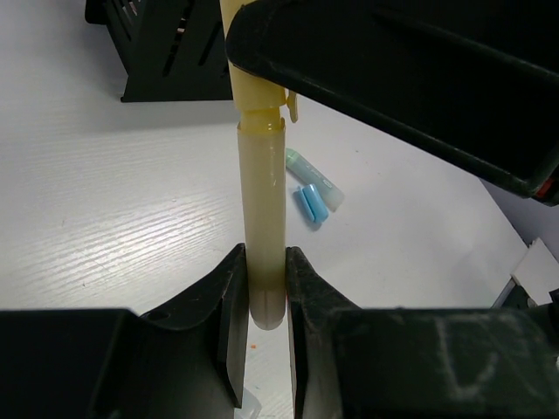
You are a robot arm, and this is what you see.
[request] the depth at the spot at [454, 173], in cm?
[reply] about 60.5 centimeters
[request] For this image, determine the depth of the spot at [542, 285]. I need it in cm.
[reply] about 58.0 centimeters
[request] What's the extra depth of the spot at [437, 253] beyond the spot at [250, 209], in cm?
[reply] about 35.6 centimeters
